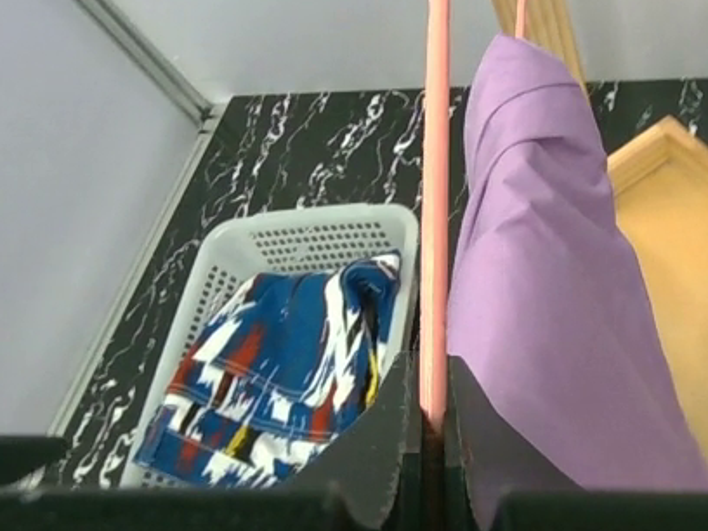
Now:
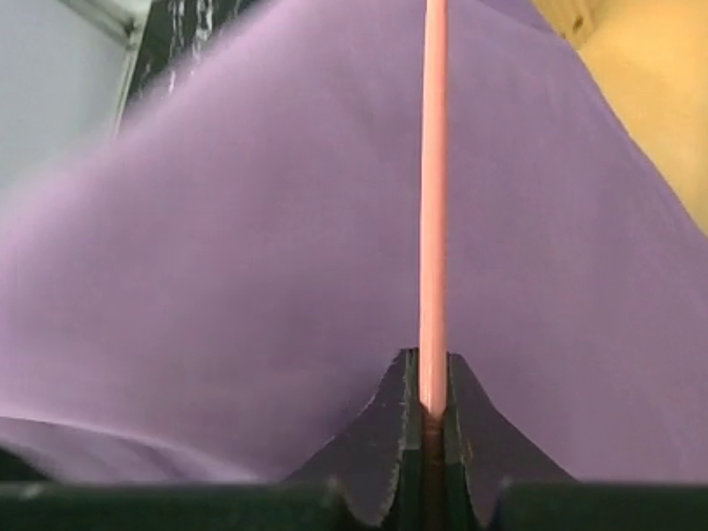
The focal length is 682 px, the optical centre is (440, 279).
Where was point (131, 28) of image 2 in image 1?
[207, 115]
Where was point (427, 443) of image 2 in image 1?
on the gripper
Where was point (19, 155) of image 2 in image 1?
[87, 208]
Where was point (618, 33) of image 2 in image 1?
[635, 221]
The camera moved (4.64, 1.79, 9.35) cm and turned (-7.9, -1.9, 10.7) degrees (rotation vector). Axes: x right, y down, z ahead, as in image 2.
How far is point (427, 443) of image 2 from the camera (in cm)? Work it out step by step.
Match in image 1: it moves with the camera, so can't triangulate
Depth by eye ≈ 9.5 cm
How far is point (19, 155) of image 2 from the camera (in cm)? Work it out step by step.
Match in image 1: (87, 208)
Lens distortion: small
Without the rotation = (87, 208) rotated by (7.9, 1.9, -10.7) degrees = (94, 179)
Parallax in x = 94 − 19 = 75 px
Pixels from centre = 94 − 440 = -346 px
Depth = (focal length × move right − pixels from centre × move ahead) ÷ parallax = (682 × 4.64 − (-346) × 9.35) ÷ 75 = (3164.48 − (-3235.1)) ÷ 75 = 6399.58 ÷ 75 = 85.3 cm
